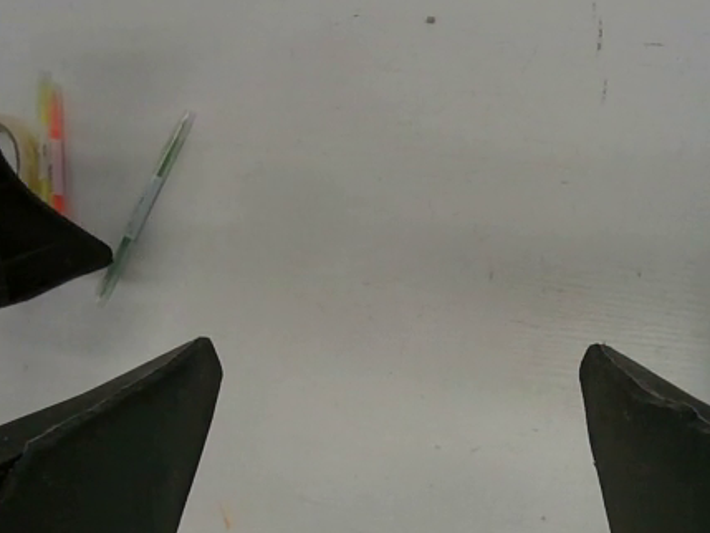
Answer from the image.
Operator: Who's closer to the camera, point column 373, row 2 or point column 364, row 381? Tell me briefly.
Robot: Point column 364, row 381.
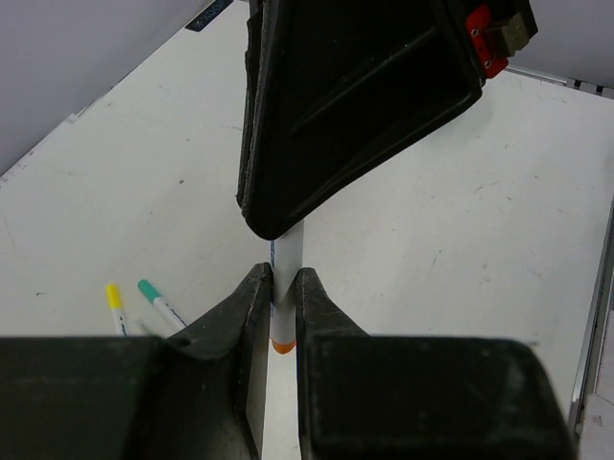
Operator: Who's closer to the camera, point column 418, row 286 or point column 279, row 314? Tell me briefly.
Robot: Point column 279, row 314.
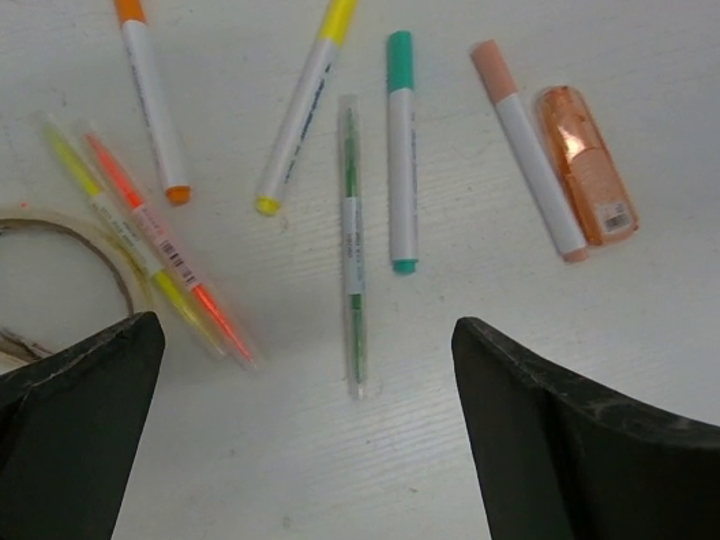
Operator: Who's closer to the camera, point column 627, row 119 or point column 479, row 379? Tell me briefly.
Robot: Point column 479, row 379.
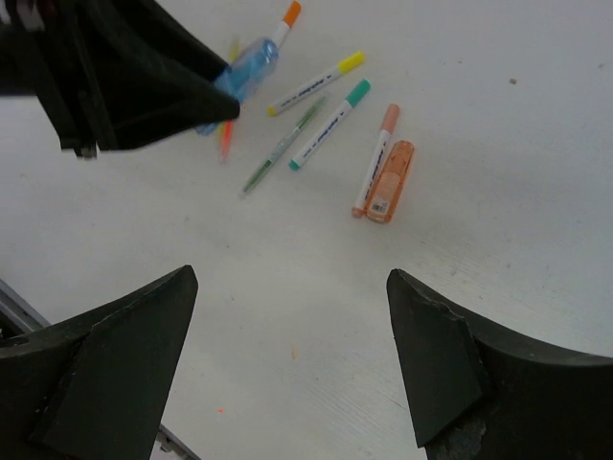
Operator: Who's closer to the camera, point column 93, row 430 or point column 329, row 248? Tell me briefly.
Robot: Point column 93, row 430.
